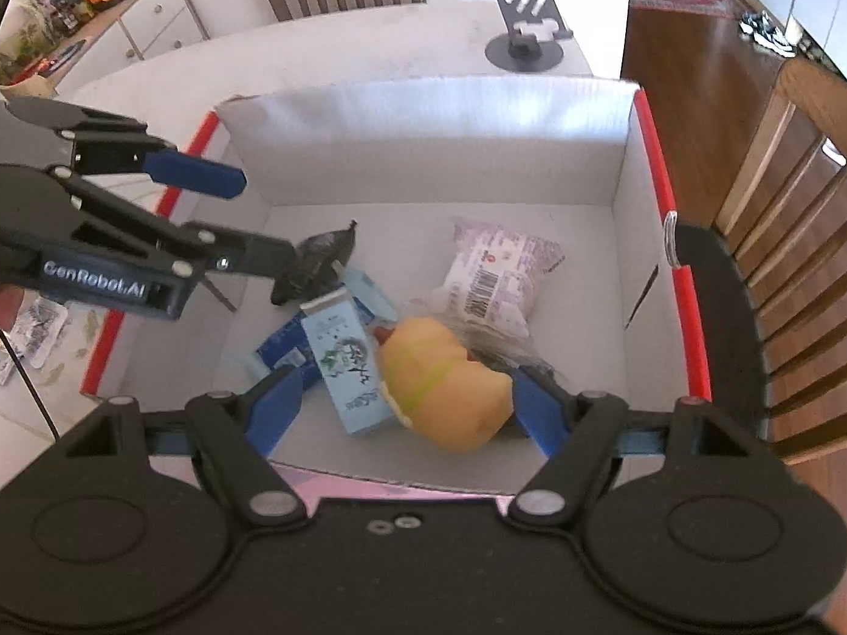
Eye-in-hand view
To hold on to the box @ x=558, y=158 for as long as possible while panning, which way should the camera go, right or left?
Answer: Right
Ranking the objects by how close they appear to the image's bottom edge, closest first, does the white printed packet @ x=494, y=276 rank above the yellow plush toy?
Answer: No
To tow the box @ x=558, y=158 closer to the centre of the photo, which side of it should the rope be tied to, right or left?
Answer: Left
